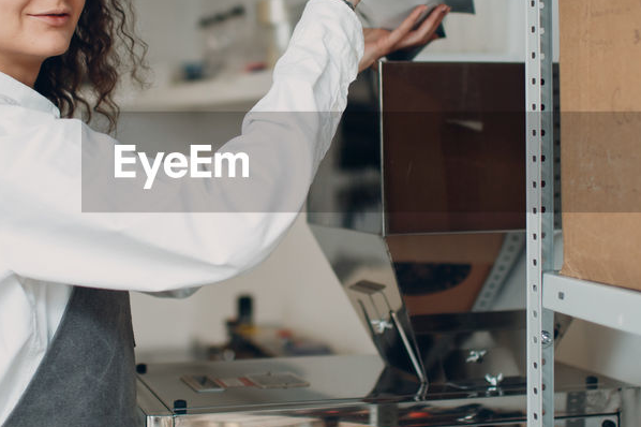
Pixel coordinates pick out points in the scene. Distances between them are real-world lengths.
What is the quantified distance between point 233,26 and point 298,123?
2.46 meters

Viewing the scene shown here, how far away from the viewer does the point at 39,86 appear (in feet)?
5.30

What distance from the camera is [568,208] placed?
3.70ft

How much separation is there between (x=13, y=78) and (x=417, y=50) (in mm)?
590

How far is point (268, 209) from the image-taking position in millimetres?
1104

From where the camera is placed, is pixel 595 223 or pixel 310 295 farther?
pixel 310 295

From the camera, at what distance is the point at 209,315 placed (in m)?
4.30

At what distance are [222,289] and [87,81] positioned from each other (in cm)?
243

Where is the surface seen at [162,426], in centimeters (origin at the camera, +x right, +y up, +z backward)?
(-23, -31, -149)

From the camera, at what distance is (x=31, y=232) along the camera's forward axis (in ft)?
3.64

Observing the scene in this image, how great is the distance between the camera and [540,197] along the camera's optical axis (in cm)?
118

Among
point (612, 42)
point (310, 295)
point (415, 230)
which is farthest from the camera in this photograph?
point (310, 295)

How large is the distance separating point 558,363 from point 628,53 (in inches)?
38.2

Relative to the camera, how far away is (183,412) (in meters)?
1.49

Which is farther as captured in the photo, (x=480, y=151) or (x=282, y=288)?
(x=282, y=288)

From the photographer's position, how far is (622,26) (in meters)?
1.01

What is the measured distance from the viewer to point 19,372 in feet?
4.02

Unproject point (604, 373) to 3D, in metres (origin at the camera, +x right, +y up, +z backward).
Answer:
(0.51, -0.29, -1.87)

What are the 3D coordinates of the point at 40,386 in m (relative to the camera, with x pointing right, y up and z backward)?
(-0.34, -0.21, -1.24)

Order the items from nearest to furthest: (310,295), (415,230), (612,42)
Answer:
(612,42) < (415,230) < (310,295)

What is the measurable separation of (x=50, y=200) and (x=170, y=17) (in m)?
3.48

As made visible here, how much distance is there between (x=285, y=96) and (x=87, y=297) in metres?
0.38

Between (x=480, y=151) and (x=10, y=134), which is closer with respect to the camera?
(x=10, y=134)
